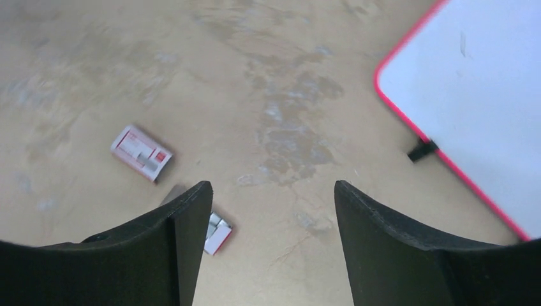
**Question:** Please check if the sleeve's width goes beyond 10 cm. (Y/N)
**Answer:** N.

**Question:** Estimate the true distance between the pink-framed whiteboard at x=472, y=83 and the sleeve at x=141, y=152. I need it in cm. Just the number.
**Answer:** 35.1

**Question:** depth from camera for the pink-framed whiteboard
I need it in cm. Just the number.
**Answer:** 25.3

